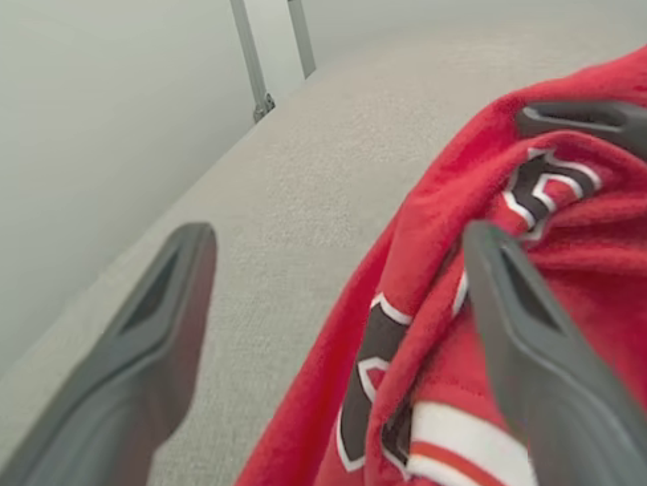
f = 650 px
300 centimetres — is the point at 207,56 closer than that to the camera?
yes
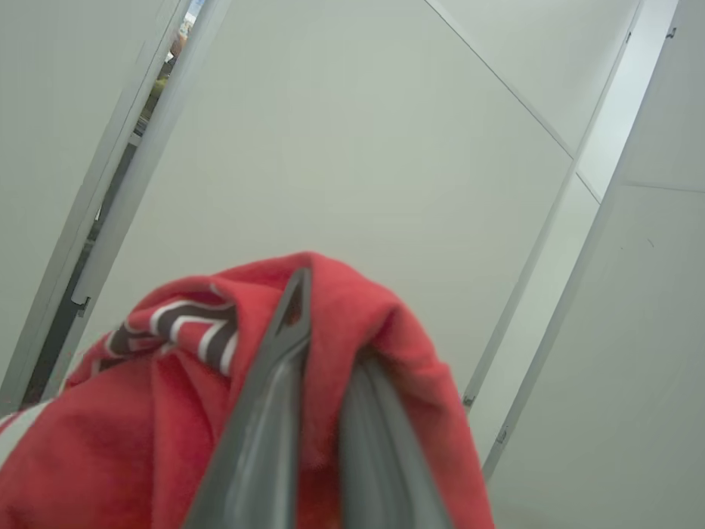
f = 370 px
30 centimetres — is the point at 2,233 closer than that to the camera?
no
